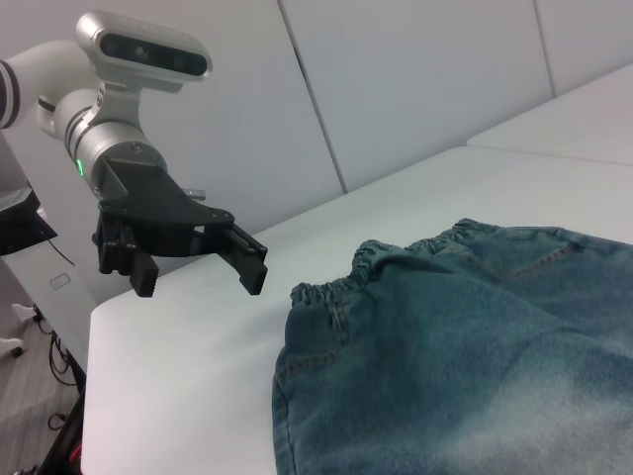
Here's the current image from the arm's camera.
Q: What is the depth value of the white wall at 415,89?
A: about 88.1 cm
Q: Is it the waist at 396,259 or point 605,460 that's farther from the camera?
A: the waist at 396,259
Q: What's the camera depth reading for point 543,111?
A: about 93.7 cm
